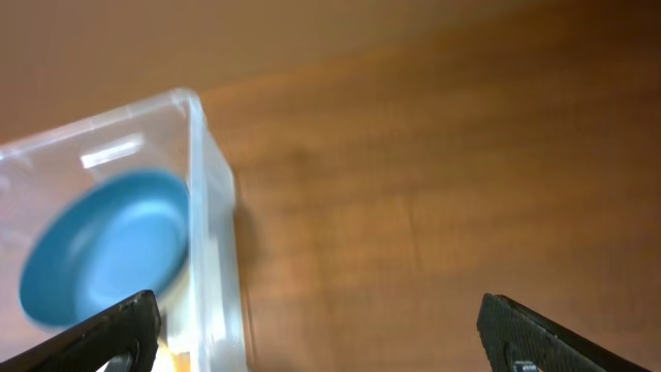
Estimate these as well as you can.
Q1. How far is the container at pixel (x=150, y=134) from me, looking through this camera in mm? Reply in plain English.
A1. Along the camera's viewing axis, the container is 420 mm out.

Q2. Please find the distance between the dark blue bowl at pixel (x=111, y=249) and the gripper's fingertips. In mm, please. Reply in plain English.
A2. From the fingertips, the distance to the dark blue bowl comes to 437 mm.

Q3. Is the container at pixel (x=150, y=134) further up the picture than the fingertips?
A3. Yes.

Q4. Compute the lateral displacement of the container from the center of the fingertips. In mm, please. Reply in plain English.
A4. The side offset from the fingertips to the container works out to 226 mm left.

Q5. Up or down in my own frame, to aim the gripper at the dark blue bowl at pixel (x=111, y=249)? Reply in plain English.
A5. In the gripper's frame, pointing straight at the dark blue bowl at pixel (x=111, y=249) requires the gripper to move down.

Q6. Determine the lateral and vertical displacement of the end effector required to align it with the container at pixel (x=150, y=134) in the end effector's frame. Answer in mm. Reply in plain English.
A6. To line the gripper up with the container at pixel (x=150, y=134) in its own frame, it should move 226 mm left and 46 mm down.

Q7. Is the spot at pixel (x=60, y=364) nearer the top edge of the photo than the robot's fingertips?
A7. No.

